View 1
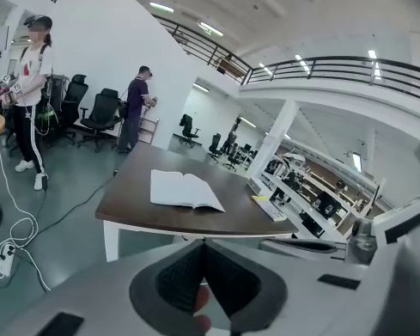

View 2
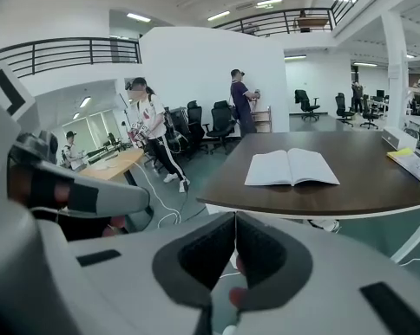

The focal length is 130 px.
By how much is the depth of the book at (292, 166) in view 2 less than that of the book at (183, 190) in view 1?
0.12 m
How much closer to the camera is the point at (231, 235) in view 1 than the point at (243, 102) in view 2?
1.57 m
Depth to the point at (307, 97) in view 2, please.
3.40 m
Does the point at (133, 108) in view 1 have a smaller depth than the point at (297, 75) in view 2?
Yes
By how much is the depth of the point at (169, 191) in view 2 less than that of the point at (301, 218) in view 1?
1.20 m
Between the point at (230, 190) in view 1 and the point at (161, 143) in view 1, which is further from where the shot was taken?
The point at (161, 143) in view 1
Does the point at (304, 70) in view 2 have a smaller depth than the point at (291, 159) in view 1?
No
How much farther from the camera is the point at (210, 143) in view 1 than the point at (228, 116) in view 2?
3.23 m
